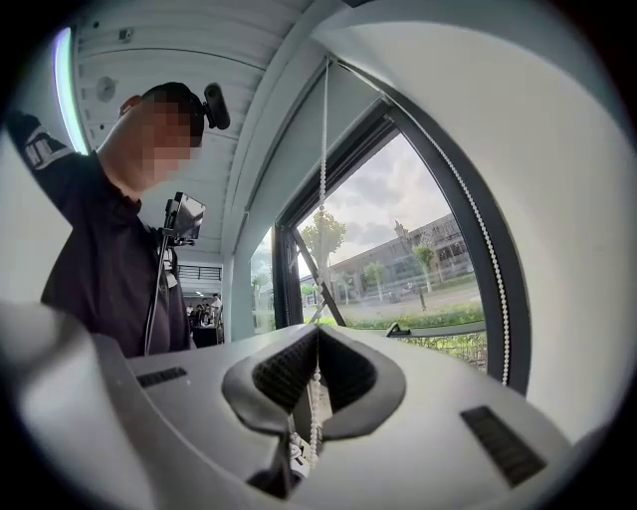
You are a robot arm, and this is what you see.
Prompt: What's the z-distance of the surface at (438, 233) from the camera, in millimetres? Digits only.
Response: 449

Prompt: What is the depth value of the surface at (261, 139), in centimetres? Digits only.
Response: 106.6

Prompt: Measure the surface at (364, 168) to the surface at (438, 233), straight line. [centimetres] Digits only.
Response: 37.7

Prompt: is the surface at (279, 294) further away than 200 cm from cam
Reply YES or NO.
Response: NO

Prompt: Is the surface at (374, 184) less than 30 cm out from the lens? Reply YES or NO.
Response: NO

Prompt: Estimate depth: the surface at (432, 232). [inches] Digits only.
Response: 18.2

